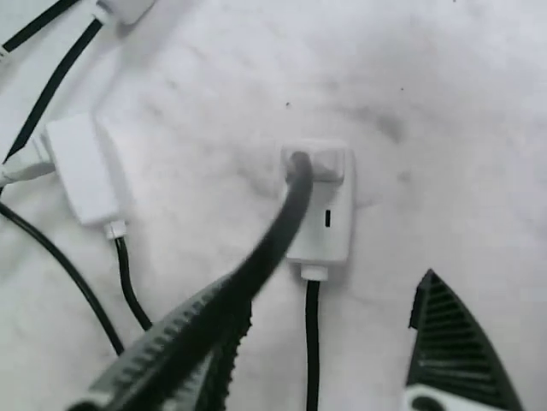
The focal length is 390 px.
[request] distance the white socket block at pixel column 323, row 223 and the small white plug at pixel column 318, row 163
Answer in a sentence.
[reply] That's roughly 2.5 cm.
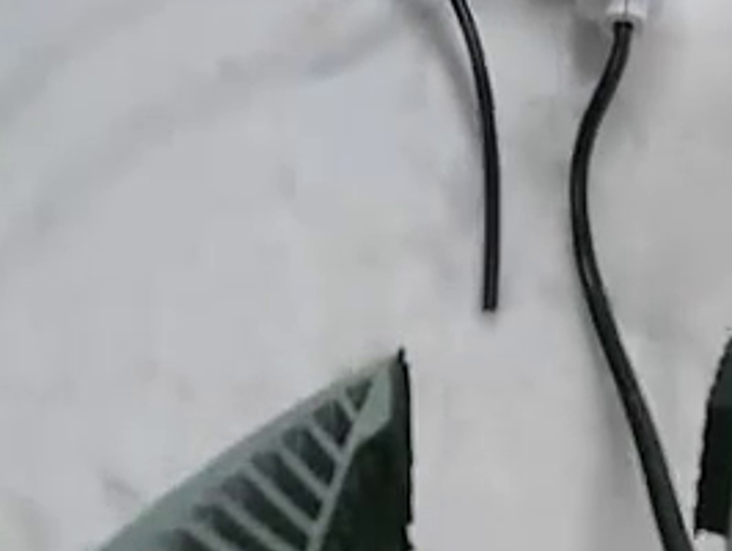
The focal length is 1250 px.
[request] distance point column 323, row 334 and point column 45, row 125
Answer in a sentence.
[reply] That's roughly 9.3 cm.
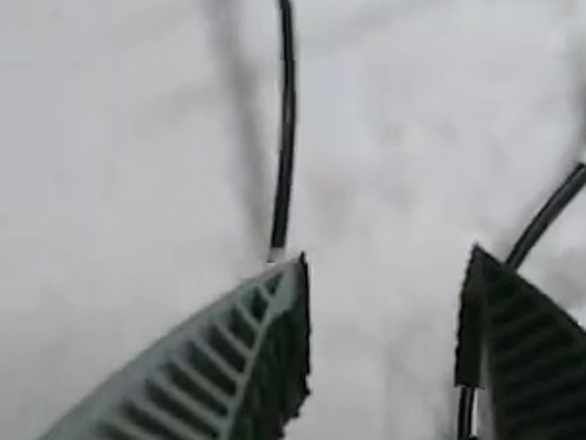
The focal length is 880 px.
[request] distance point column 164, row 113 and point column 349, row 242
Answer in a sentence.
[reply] That's roughly 6.1 cm.
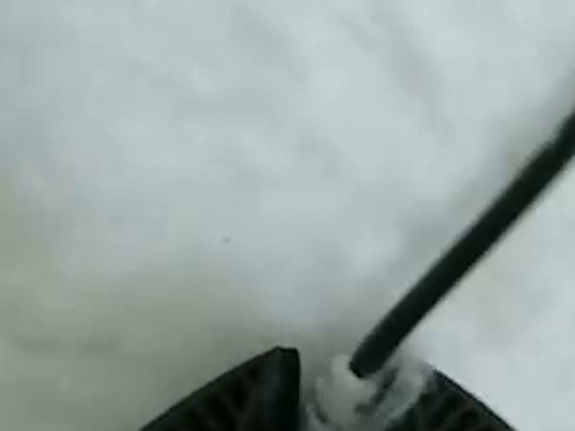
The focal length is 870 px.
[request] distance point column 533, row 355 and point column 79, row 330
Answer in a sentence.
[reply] That's roughly 6.4 cm.
